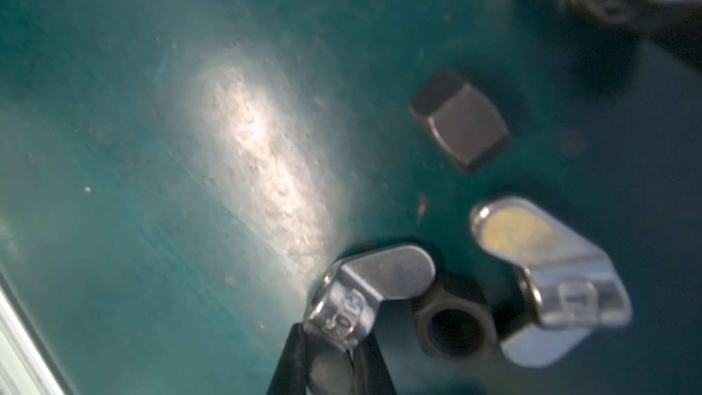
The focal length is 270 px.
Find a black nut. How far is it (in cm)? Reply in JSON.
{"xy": [451, 312], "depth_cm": 8.4}
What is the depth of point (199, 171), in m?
0.098
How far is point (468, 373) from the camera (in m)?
0.088
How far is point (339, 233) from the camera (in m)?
0.089
